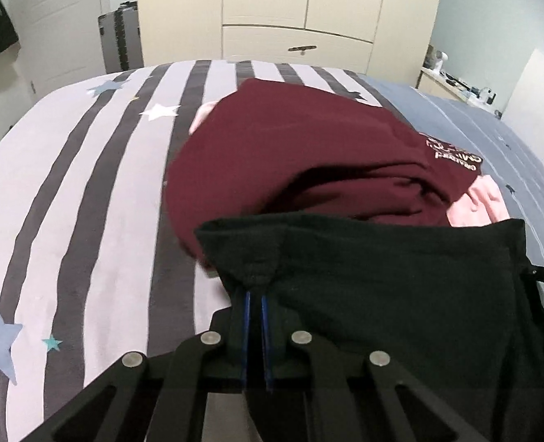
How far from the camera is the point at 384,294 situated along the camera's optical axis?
139mm

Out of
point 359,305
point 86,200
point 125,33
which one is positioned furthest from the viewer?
point 125,33

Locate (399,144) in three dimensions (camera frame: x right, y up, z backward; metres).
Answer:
(0.106, 0.062, -0.182)

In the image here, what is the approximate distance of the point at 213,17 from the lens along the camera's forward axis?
2.784 feet

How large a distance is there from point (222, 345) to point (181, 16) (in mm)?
1278

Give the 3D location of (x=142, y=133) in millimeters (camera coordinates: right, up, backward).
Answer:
(-182, 125, -310)

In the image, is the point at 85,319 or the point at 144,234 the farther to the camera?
the point at 144,234

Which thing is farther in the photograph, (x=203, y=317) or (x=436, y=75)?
(x=436, y=75)

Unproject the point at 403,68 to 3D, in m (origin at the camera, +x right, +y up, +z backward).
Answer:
(0.800, 0.895, -1.149)

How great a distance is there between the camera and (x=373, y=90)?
529 millimetres

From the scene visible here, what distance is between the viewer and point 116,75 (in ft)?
1.547

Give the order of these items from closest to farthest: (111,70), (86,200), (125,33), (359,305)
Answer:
(359,305), (86,200), (125,33), (111,70)

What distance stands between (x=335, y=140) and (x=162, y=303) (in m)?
0.179

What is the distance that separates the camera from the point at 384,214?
165mm

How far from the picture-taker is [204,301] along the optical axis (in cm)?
18.5

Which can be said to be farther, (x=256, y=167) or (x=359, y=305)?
(x=256, y=167)

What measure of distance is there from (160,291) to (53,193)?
213mm

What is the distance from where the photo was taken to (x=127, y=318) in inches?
6.42

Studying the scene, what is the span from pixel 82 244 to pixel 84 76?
6.316ft

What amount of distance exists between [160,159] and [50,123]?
334 millimetres

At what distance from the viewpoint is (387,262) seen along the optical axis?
14.8 cm

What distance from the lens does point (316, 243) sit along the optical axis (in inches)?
5.64

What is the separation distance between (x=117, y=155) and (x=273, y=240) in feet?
0.865
